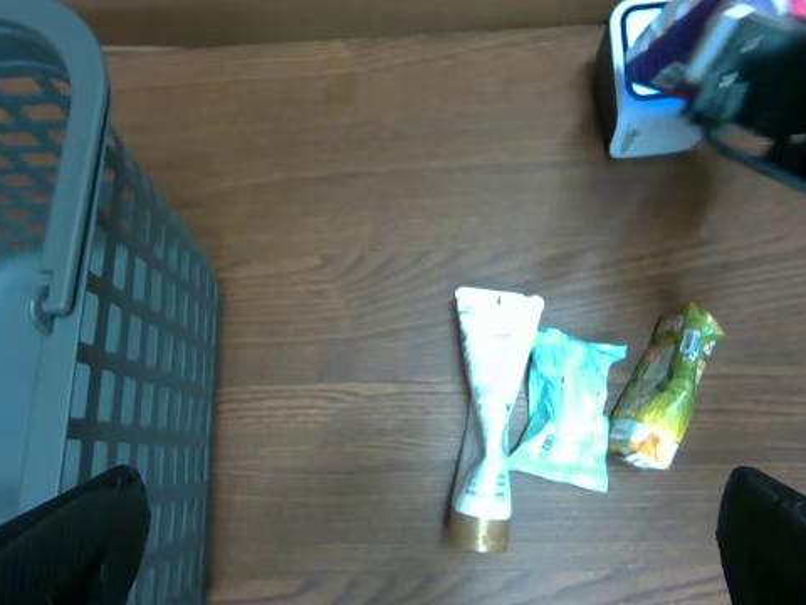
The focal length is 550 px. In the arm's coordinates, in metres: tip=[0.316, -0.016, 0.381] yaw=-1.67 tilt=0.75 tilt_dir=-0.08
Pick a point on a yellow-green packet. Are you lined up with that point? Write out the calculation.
Yellow-green packet: at (654, 409)
Where the gripper would land if lowered straight down: (429, 475)
Gap right in the picture: about 0.175 m
Gap up in the picture: about 0.051 m
Picture right, in the arm's axes = (cos(yaw), sin(yaw)) = (cos(-1.67), sin(-1.67)) = (-0.099, -0.995)
Picture up, in the arm's axes = (-sin(yaw), cos(yaw)) = (0.995, -0.099)
Move = gap right * picture right + gap up * picture up = 0.175 * (-0.099, -0.995) + 0.051 * (0.995, -0.099) = (0.033, -0.179) m
New position = tip + move = (0.316, -0.016) + (0.033, -0.179) = (0.349, -0.195) m
Distance to move = sqrt(0.033^2 + (-0.179)^2) = 0.182 m
Lined up (within 0.02 m)? 0.182 >= 0.02, so no
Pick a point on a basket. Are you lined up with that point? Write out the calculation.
Basket: at (54, 291)
Where the gripper would land if lowered straight down: (429, 475)
Gap right in the picture: about -0.154 m
Gap up in the picture: about 0.074 m
Picture right, in the arm's axes = (cos(yaw), sin(yaw)) = (cos(-1.67), sin(-1.67)) = (-0.099, -0.995)
Picture up, in the arm's axes = (-sin(yaw), cos(yaw)) = (0.995, -0.099)
Move = gap right * picture right + gap up * picture up = -0.154 * (-0.099, -0.995) + 0.074 * (0.995, -0.099) = (0.089, 0.146) m
New position = tip + move = (0.316, -0.016) + (0.089, 0.146) = (0.405, 0.130) m
Distance to move = sqrt(0.089^2 + 0.146^2) = 0.171 m
Lined up (within 0.02 m)? 0.171 >= 0.02, so no
